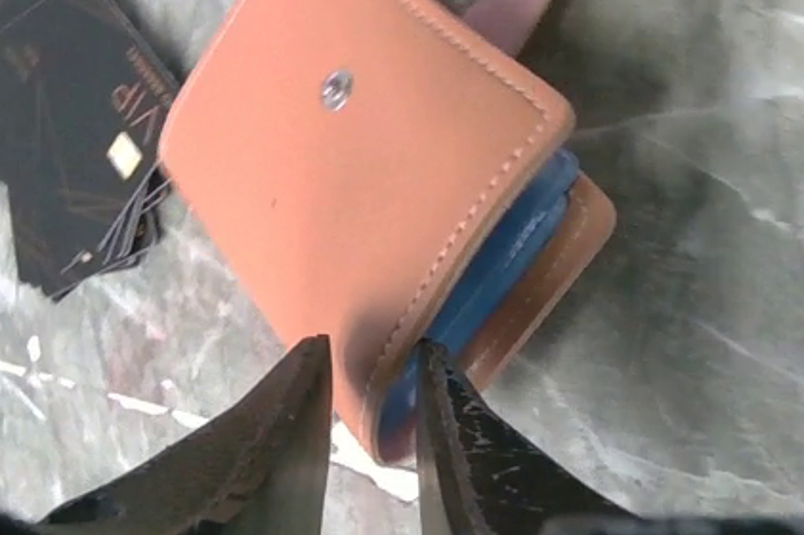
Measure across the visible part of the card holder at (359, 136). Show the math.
Physical size ≈ 7.0 cm
Opposite edges: (261, 308), (464, 24)
Size in pixels = √((464 - 261)² + (308 - 24)²) = 349 px
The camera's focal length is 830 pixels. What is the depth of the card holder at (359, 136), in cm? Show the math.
Depth = focal length · physical size / size in pixels = 830 · 7.0 / 349 = 16.6 cm
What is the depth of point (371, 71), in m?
0.162
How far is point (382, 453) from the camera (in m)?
0.156
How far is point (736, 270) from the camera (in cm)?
15.9
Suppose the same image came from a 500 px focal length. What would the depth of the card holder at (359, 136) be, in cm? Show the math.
Depth = focal length · physical size / size in pixels = 500 · 7.0 / 349 = 10.0 cm
